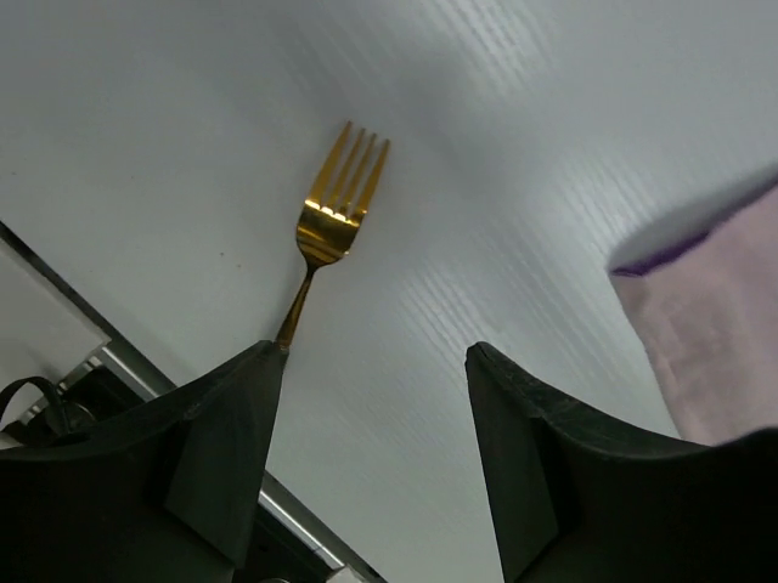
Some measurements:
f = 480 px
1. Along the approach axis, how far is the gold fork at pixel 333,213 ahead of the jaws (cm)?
6.9 centimetres
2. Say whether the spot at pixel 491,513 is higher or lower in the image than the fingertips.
lower
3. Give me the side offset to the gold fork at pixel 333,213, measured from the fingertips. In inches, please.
0.7 inches to the left
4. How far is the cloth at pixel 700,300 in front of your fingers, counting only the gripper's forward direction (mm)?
42 millimetres
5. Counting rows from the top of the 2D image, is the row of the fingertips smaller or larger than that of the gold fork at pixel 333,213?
larger
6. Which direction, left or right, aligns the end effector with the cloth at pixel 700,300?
right
